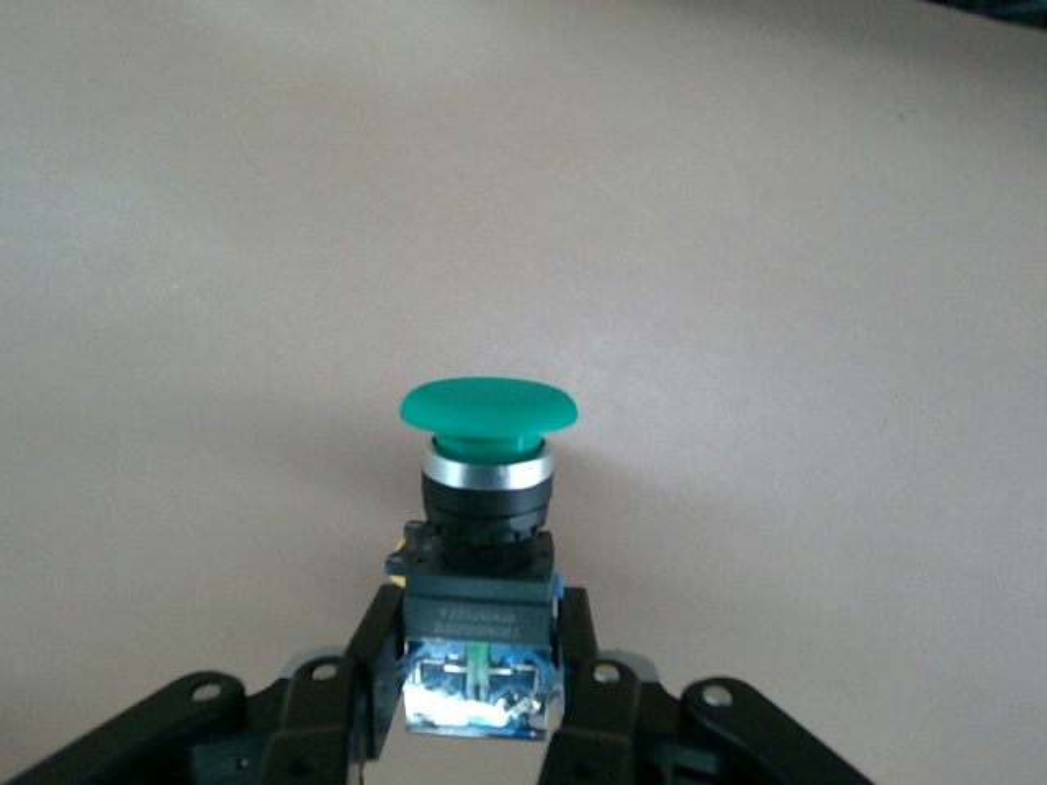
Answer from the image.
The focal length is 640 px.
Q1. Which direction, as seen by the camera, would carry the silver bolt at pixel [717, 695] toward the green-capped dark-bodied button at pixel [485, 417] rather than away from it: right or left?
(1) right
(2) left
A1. (2)

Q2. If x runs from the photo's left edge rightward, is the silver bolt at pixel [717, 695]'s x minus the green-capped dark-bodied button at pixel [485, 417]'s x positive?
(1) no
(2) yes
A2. (2)

